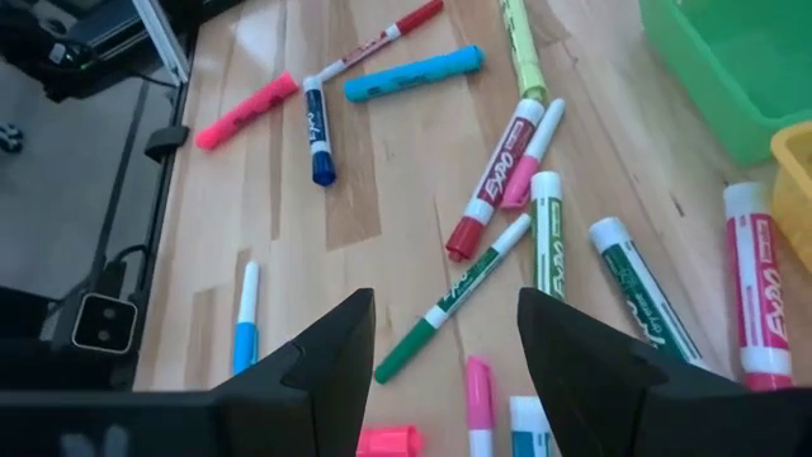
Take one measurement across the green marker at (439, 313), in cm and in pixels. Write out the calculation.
Real span ≈ 13.4 cm
Edges: (377, 381), (529, 218)
Apparent span = sqrt((529 - 377)^2 + (381 - 218)^2) = 223 px
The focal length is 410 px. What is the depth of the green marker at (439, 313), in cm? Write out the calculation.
Distance from the camera = focal length * real span / apparent span = 410 * 13.4 / 223 = 24.6 cm
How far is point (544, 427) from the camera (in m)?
0.198
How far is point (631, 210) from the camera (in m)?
0.237
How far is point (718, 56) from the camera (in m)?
0.255
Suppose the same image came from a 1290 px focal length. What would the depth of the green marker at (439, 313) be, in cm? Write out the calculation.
Distance from the camera = focal length * real span / apparent span = 1290 * 13.4 / 223 = 77.5 cm
